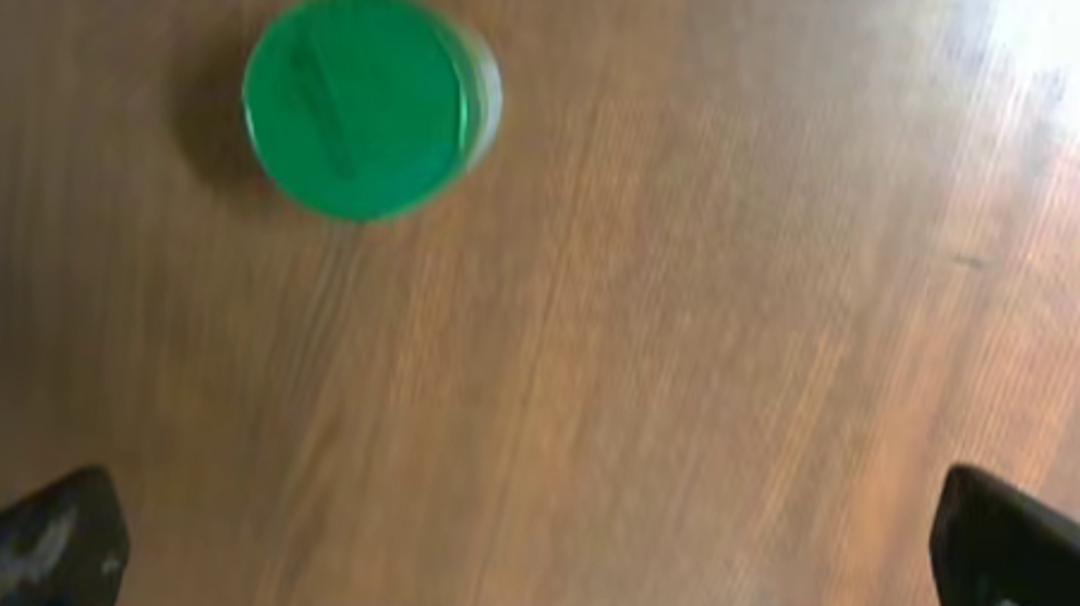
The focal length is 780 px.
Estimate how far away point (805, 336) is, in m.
0.309
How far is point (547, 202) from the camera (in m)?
0.306
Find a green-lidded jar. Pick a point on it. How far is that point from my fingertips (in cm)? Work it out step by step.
Where the fingertips would meet: at (535, 507), depth ≈ 9.5 cm
Green-lidded jar: at (369, 73), depth ≈ 21.9 cm
Forward = object depth − fingertip depth = 21.9 − 9.5 = 12.4 cm
Right of the fingertips ≈ -4.7 cm
Down from the fingertips ≈ -7.7 cm
Total distance = √(forward² + right² + down²) = √(12.4² + (-4.7)² + (-7.7)²) = 15.3 cm
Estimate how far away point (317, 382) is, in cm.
33.0
